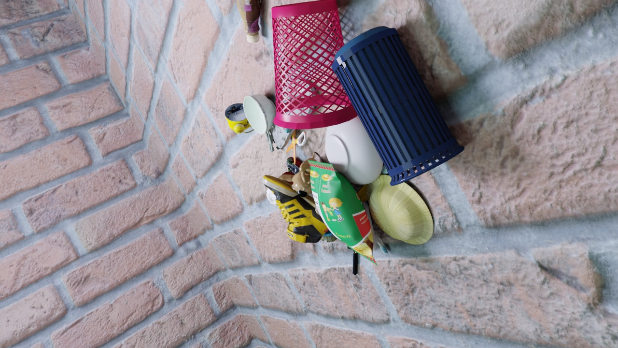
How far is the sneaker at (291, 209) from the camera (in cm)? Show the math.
Opposite edges: (273, 176), (314, 243)
Real size across the line of sight ≈ 22.0 cm
Size in pixels = sqrt((314 - 273)^2 + (243 - 176)^2) = 79 px
Focal length ≈ 440 px
Depth = focal length * real size / size in pixels = 440 * 22.0 / 79 = 122.5 cm
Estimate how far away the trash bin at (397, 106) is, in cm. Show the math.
Opposite edges: (361, 33), (430, 170)
Real size across the line of sight ≈ 26.7 cm
Size in pixels = sqrt((430 - 361)^2 + (170 - 33)^2) = 153 px
Depth = focal length * real size / size in pixels = 440 * 26.7 / 153 = 76.8 cm
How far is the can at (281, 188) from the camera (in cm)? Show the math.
Opposite edges: (270, 175), (276, 205)
Real size across the line of sight ≈ 9.4 cm
Size in pixels = sqrt((276 - 270)^2 + (205 - 175)^2) = 31 px
Depth = focal length * real size / size in pixels = 440 * 9.4 / 31 = 133.4 cm
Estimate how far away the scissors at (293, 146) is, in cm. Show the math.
Opposite edges: (305, 132), (294, 163)
Real size across the line of sight ≈ 9.0 cm
Size in pixels = sqrt((305 - 294)^2 + (163 - 132)^2) = 33 px
Depth = focal length * real size / size in pixels = 440 * 9.0 / 33 = 120.0 cm
